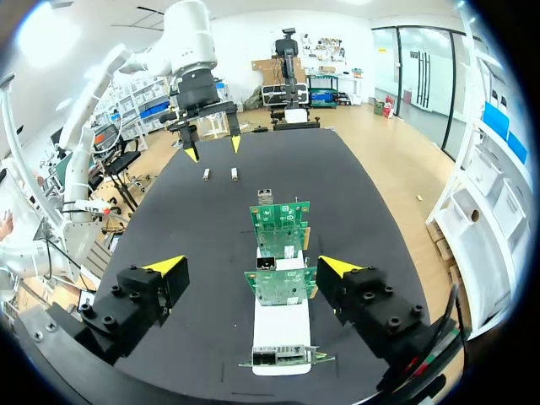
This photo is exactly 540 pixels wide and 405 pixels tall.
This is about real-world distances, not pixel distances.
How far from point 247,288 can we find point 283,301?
87mm

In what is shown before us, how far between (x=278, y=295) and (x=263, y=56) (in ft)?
12.97

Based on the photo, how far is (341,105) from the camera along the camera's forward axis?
3414 mm

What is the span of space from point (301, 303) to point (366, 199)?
279 mm

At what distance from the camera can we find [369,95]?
341.3 centimetres

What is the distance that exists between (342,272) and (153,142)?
437.1 cm

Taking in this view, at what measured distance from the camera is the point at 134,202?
134.1 centimetres

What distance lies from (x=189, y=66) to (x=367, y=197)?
0.47 meters

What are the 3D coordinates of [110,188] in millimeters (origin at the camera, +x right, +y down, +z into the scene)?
(-2507, -135, 2251)

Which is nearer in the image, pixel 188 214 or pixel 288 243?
pixel 288 243

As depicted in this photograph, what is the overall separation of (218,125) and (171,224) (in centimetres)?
254.1

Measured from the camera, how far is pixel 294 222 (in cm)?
20.4

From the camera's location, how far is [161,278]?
0.225ft

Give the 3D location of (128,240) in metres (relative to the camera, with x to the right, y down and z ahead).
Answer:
(-0.341, 0.116, 0.365)

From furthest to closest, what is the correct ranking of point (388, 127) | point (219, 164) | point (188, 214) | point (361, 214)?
point (388, 127), point (219, 164), point (188, 214), point (361, 214)

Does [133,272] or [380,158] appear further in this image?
[380,158]

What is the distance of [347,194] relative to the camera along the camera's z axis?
1.257 ft

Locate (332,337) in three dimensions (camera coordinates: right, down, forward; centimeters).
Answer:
(10.4, 20.0, 17.8)

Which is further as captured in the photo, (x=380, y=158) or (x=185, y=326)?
(x=380, y=158)

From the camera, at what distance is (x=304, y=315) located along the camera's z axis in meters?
0.21

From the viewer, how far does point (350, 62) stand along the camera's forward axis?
2.91 metres

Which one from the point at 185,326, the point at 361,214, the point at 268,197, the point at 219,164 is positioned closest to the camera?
the point at 268,197

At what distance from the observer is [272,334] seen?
19.3cm
